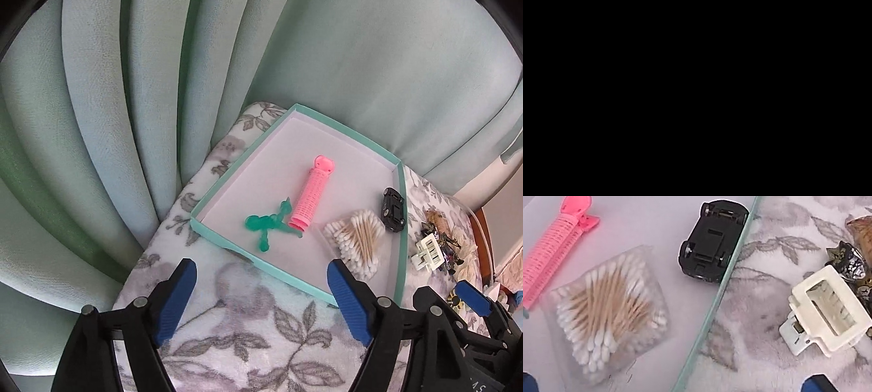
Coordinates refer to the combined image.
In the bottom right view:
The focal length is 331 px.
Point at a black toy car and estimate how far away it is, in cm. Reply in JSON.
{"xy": [712, 240], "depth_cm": 22.3}
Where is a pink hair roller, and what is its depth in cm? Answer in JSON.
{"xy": [548, 259], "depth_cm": 23.8}
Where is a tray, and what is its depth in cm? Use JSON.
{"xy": [704, 326], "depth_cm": 18.1}
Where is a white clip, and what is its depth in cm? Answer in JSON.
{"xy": [827, 315], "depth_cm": 18.7}
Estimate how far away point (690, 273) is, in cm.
22.0
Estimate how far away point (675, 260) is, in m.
0.251
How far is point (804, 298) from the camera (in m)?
0.195
